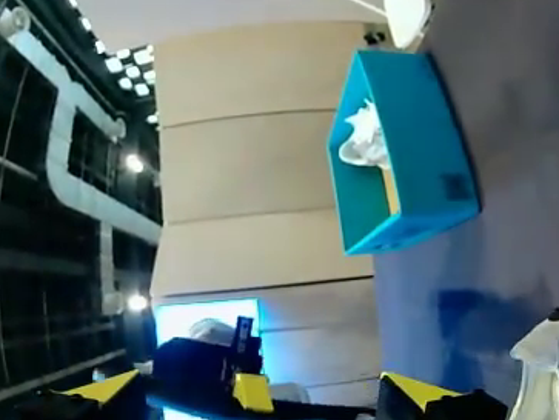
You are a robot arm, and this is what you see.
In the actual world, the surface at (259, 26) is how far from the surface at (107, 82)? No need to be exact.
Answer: About 409 cm, straight-line.
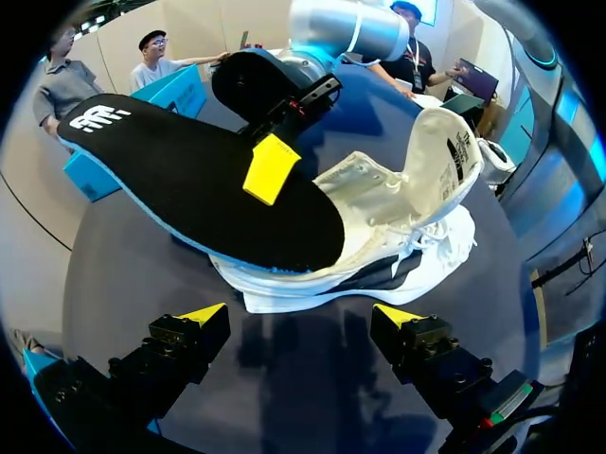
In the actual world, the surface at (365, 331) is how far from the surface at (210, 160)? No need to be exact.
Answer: About 20 cm, straight-line.
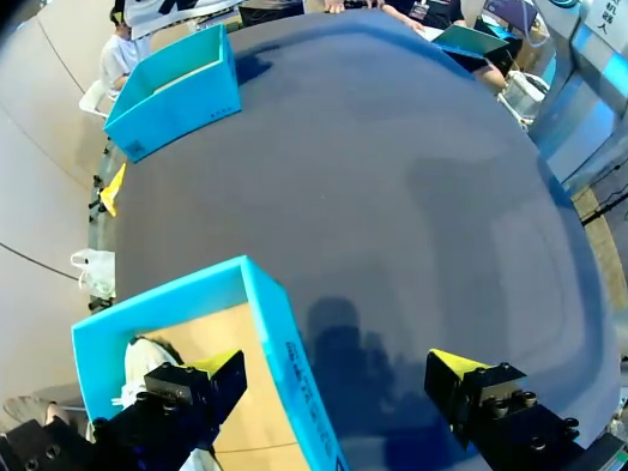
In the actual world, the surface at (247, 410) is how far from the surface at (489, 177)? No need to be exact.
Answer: About 56 cm, straight-line.
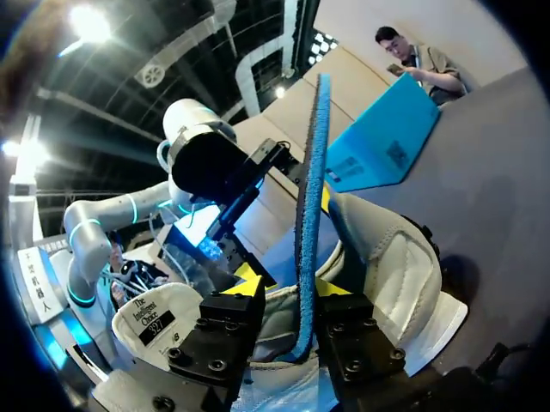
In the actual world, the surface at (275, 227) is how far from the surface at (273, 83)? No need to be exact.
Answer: About 530 cm, straight-line.
